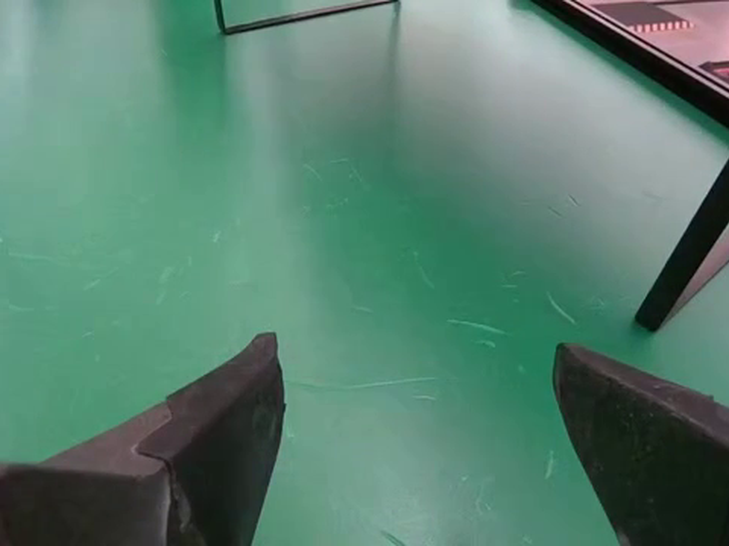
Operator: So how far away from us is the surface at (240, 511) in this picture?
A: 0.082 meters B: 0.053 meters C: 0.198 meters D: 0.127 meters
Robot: A
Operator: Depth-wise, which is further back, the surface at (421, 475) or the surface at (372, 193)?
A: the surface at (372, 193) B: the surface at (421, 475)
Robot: A
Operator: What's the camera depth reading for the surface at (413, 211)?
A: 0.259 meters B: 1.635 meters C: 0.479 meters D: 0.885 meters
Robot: A
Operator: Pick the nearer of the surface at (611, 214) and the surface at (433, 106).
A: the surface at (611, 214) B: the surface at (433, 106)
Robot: A
